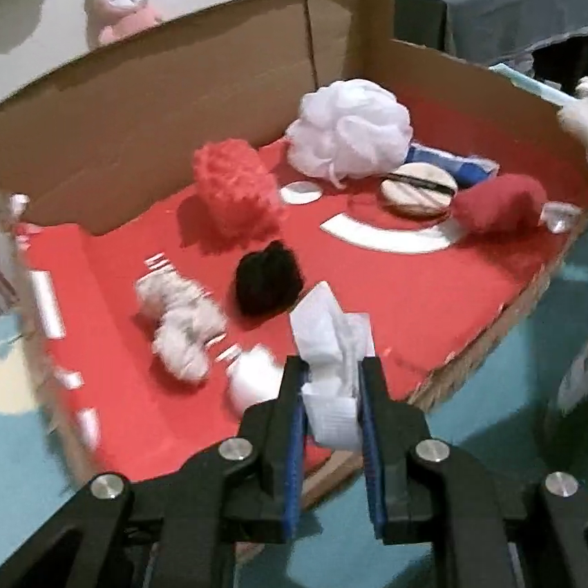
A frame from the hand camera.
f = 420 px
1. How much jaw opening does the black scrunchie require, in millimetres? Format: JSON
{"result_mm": 37}
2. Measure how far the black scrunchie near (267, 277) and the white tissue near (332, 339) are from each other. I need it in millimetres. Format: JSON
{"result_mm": 116}
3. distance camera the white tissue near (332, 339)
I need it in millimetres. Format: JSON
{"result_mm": 111}
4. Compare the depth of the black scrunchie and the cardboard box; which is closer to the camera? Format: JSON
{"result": "black scrunchie"}
